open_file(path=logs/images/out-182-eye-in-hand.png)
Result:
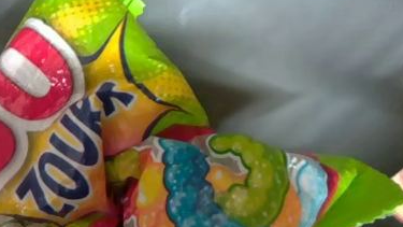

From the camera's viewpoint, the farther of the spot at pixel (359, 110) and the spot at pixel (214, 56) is the spot at pixel (359, 110).
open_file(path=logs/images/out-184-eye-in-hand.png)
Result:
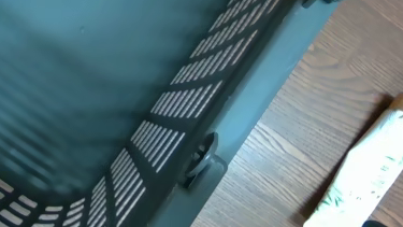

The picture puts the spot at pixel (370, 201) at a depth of 0.445 meters.
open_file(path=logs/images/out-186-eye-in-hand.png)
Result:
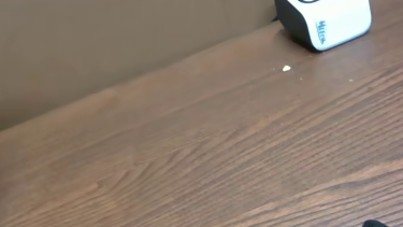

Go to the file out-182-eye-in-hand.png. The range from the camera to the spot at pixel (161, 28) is 0.129 meters.
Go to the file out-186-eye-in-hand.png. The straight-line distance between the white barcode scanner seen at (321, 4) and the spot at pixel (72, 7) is 0.373 meters.
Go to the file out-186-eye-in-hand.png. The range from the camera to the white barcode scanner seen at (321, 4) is 0.475 meters.
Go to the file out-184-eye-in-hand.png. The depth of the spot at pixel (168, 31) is 0.424 meters.
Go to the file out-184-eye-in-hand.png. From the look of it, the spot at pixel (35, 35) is 0.393 meters from the camera.
